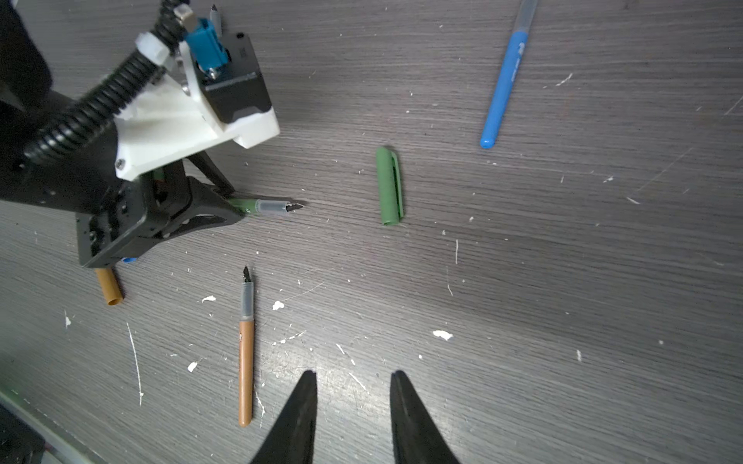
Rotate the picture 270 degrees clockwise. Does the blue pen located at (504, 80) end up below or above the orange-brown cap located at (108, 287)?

above

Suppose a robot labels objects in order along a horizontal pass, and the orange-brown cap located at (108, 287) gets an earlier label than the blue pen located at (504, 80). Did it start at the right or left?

left

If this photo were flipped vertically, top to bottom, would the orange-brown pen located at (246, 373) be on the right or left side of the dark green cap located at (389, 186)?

left

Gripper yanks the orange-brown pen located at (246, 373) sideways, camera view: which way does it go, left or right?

right

